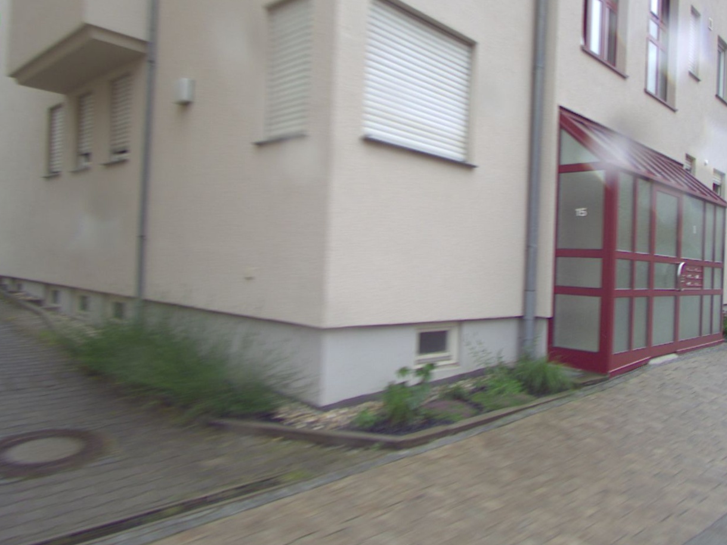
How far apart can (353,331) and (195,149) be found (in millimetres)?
2731

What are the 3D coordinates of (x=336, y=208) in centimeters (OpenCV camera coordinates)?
(-22, -49, 476)

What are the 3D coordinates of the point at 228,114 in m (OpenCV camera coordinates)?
(-1.32, -1.49, 5.82)

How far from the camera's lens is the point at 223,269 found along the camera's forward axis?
19.1 feet

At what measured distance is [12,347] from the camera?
6.76 metres

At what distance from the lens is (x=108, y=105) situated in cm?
803

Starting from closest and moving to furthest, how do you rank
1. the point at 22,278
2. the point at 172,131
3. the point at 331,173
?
the point at 331,173
the point at 172,131
the point at 22,278

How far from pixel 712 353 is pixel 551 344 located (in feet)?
8.66

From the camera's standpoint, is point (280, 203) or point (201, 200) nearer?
point (280, 203)

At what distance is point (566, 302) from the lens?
22.0 feet

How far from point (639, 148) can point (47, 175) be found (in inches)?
356

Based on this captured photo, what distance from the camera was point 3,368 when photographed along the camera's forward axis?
592 centimetres

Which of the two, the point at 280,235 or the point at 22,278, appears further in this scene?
the point at 22,278

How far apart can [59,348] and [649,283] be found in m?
6.54

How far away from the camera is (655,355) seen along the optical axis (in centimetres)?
726

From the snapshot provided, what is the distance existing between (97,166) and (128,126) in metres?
0.98

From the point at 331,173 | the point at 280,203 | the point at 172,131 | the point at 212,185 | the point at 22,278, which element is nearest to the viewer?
the point at 331,173

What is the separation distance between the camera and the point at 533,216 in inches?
264

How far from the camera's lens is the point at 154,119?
696 cm

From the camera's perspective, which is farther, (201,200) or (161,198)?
(161,198)

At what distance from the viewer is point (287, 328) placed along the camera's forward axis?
17.0ft

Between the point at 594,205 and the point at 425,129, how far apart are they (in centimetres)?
222

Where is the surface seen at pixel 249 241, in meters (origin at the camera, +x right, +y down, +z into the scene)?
(-1.05, -0.28, 5.51)
